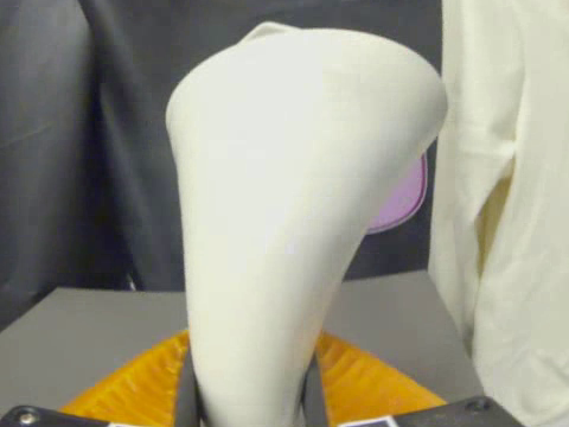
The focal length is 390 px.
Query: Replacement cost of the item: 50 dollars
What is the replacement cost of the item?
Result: The replacement cost is 50 dollars.
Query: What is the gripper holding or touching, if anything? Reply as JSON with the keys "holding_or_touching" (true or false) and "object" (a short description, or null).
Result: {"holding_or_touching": true, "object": "smooth white object, wide at the top and narrower at the bottom"}
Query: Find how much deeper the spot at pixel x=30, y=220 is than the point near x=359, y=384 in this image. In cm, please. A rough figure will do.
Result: 43cm farther.
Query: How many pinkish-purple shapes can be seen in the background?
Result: Just one
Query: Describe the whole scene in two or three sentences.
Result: A large, smooth white object that is wide at the top and narrower below fills the middle of the view, in front of orange ridged parts at the bottom. Behind it is a grey surface with dark material hanging at the back. Pale cream fabric hangs down the right side, and part of a pinkish-purple shape shows behind the white object.
